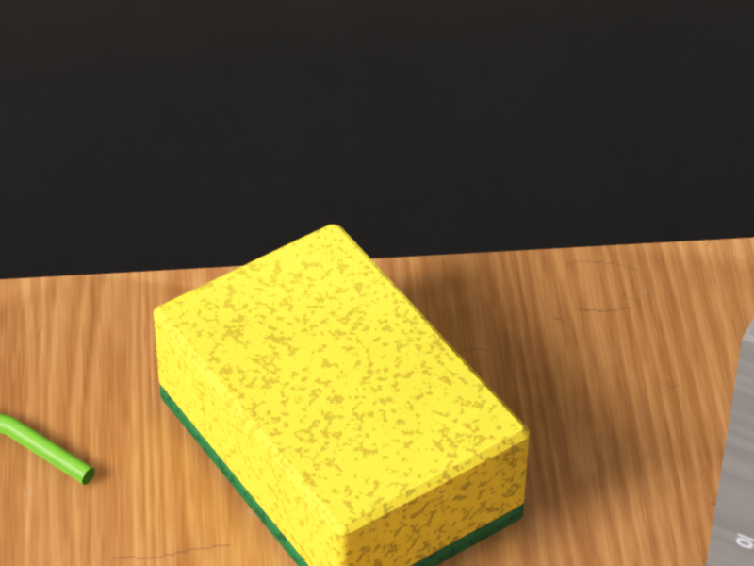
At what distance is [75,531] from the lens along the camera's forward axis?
792 millimetres

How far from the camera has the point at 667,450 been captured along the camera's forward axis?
81.4 cm

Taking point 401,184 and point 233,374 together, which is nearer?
point 233,374

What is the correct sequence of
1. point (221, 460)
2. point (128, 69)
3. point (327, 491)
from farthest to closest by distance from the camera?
point (128, 69) > point (221, 460) > point (327, 491)

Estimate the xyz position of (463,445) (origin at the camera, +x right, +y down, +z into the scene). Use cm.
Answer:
(2.5, 4.6, 76.3)

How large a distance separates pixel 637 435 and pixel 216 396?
13.2cm

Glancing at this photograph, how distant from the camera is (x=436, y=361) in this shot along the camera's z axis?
78.4 cm

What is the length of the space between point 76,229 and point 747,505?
0.521 metres

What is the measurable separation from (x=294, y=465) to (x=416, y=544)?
0.043m

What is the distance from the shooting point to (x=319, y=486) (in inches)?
29.62

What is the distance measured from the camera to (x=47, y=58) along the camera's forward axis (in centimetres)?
91.1

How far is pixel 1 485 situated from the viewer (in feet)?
2.636

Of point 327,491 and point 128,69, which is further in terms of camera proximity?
point 128,69

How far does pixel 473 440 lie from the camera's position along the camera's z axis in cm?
76.4

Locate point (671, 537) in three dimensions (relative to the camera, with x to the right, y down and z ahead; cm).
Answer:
(8.7, 7.5, 79.2)

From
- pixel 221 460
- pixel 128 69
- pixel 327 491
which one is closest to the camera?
pixel 327 491

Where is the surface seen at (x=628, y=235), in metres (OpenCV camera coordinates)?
(0.093, -0.018, 0.998)

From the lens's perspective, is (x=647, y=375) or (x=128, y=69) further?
(x=128, y=69)

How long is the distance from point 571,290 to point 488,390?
0.302 feet

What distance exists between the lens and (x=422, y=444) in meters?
0.763

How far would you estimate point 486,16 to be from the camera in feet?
2.995

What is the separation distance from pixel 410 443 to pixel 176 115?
0.216m

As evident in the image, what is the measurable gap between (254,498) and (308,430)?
0.036m
